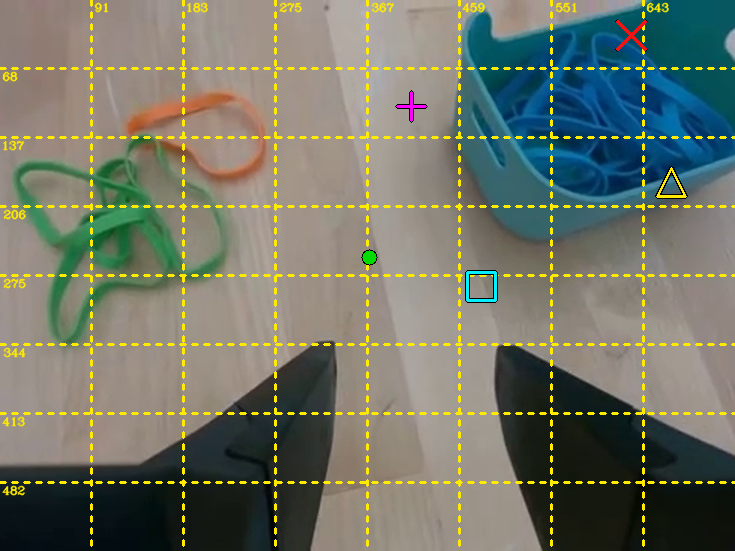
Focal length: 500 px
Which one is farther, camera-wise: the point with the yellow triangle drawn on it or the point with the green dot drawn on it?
the point with the green dot drawn on it
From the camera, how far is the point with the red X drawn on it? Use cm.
25.7 centimetres
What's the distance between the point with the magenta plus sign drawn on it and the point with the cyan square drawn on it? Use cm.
10.6 centimetres
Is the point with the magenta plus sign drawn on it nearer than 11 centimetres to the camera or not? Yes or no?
no
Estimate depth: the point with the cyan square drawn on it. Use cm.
23.2 centimetres
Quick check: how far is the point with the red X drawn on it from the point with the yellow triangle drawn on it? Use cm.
11.4 centimetres
